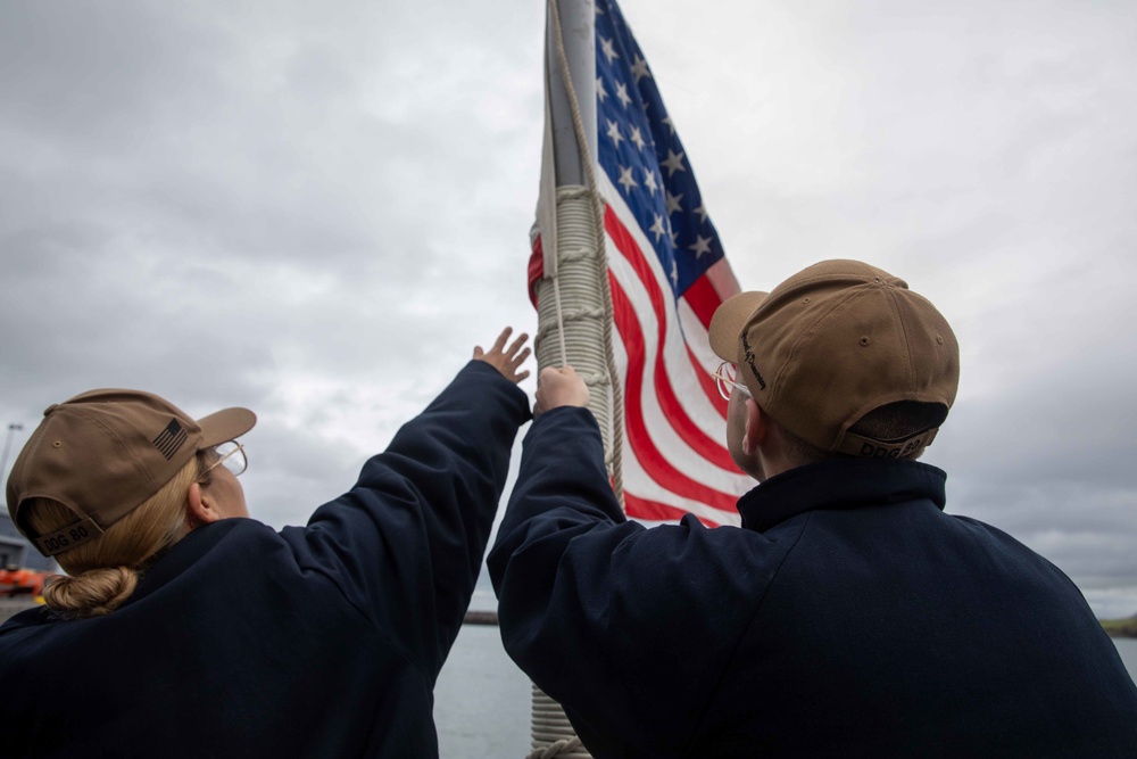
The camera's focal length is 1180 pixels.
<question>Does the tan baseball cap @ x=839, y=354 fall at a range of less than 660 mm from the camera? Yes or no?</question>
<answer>no</answer>
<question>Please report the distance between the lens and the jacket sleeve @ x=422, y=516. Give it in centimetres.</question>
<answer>around 137 cm</answer>
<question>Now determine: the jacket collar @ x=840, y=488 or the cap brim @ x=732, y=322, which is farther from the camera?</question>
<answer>the cap brim</answer>
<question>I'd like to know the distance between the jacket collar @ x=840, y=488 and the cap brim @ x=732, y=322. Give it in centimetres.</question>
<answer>around 31 cm</answer>
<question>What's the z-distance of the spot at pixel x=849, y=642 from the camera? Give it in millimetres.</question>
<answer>around 982 mm</answer>
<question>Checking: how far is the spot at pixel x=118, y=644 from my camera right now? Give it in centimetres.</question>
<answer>around 117 cm</answer>
